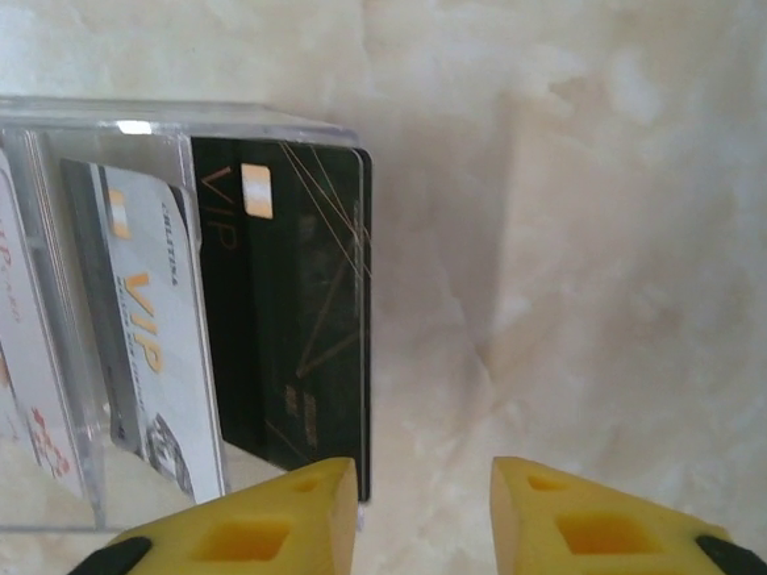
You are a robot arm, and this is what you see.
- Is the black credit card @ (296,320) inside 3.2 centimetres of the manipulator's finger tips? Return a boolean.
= False
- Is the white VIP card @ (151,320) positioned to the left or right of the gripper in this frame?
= left
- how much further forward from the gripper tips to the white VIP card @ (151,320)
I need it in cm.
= 3.8
